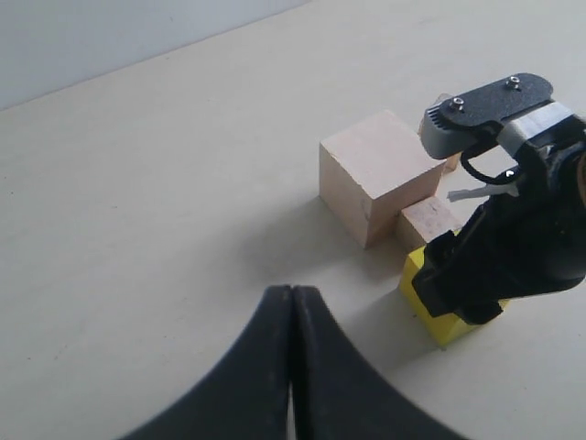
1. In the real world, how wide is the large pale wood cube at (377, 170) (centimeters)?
I'd put it at 10.7 centimeters.
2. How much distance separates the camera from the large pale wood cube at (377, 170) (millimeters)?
Looks like 380 millimeters.
